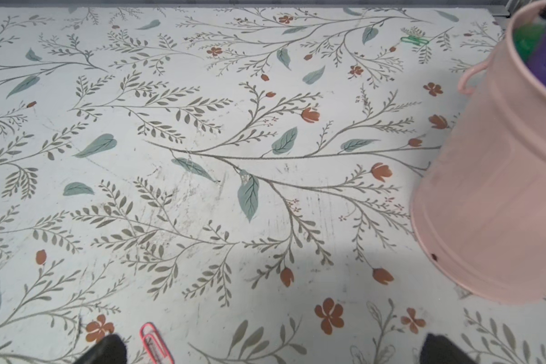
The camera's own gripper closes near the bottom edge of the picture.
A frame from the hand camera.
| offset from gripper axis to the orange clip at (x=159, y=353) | 6 cm to the left, 6 cm down. |
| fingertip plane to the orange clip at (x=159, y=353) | 4 cm. |
